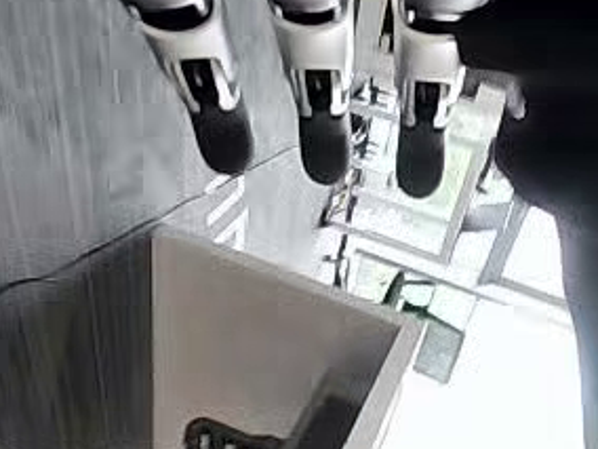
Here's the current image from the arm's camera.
distance from the surface at (x=428, y=131) to the surface at (x=569, y=270) is roughly 13.3 cm
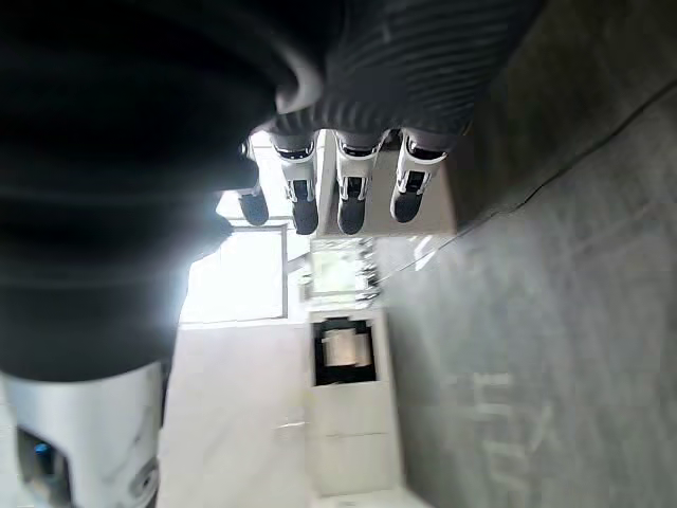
distance from the surface at (x=592, y=171) to the surface at (x=166, y=337) is roughly 105.0 cm
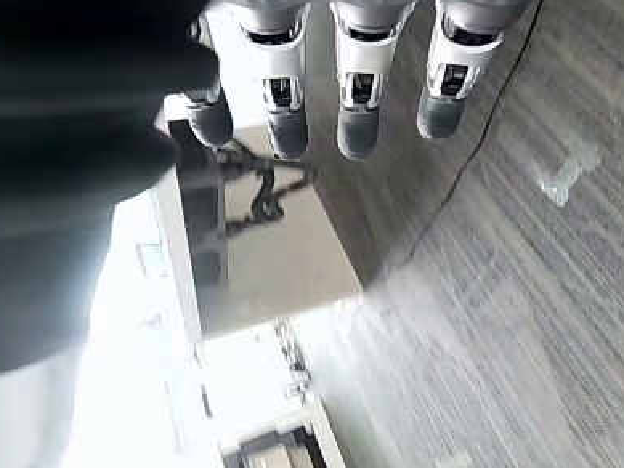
distance from the surface at (x=413, y=250) to the surface at (x=28, y=172) is roughly 138.9 cm
